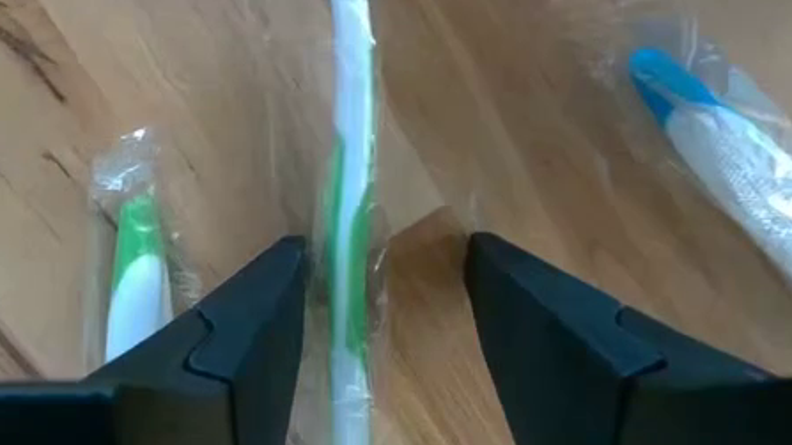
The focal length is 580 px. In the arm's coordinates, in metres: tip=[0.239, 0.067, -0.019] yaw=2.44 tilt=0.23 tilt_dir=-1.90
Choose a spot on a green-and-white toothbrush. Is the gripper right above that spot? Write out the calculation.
Green-and-white toothbrush: at (355, 107)
Where the gripper would land: (399, 252)
Offset right in the picture: about -0.008 m
Offset up in the picture: about 0.028 m
Picture right, in the arm's axes = (cos(yaw), sin(yaw)) = (cos(2.44), sin(2.44)) = (-0.764, 0.645)
Picture up, in the arm's axes = (-sin(yaw), cos(yaw)) = (-0.645, -0.764)
Move = offset right * picture right + offset up * picture up = -0.008 * (-0.764, 0.645) + 0.028 * (-0.645, -0.764) = (-0.012, -0.027) m
Goal = tip + move = (0.239, 0.067) + (-0.012, -0.027) = (0.227, 0.040) m
Length of the move = sqrt((-0.012)^2 + (-0.027)^2) = 0.030 m
Lined up (within 0.02 m)? 0.030 >= 0.02, so no
